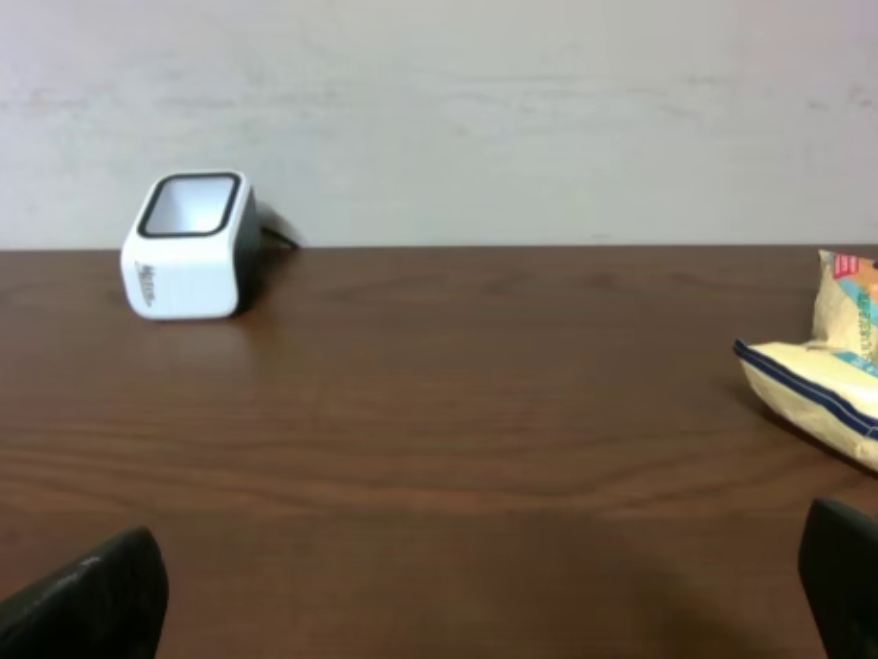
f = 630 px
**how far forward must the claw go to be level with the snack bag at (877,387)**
Approx. 0.213 m

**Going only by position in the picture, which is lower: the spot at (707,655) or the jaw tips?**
The spot at (707,655)

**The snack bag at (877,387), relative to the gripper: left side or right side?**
Right

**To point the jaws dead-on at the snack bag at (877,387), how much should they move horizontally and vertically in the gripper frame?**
0.212 m right, 0.083 m down

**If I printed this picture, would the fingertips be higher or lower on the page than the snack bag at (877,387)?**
Lower

